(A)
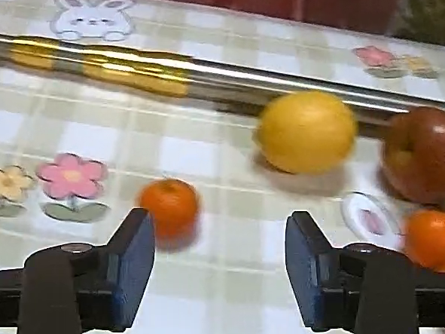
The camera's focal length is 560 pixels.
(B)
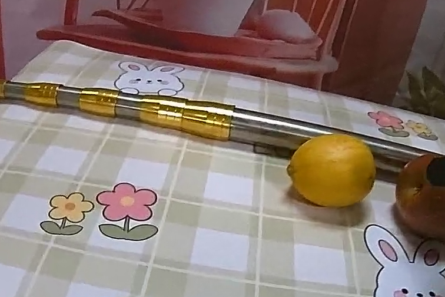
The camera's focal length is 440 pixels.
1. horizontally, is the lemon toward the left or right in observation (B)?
Right
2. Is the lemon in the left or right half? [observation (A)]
Right
